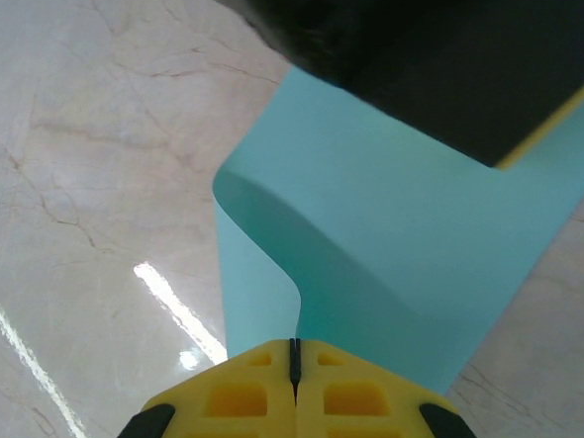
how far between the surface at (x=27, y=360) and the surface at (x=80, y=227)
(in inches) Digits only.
2.2

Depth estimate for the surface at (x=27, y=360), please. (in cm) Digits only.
14.9

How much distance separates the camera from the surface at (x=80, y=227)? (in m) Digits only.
0.148

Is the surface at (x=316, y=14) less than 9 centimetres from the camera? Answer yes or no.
Yes

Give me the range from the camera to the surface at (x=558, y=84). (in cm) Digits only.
6.9

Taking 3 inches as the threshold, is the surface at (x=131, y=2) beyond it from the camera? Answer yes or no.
Yes

